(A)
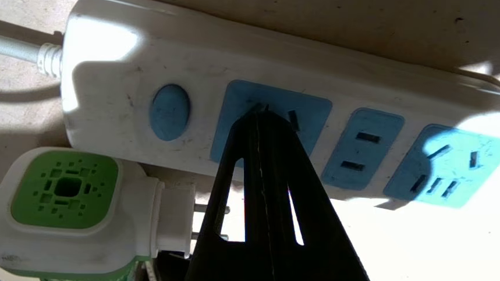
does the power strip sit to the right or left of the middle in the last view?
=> Right
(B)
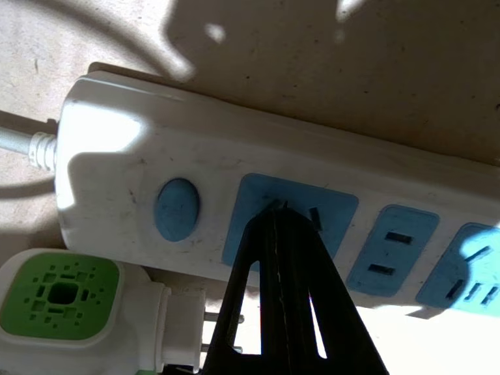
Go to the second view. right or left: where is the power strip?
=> Right
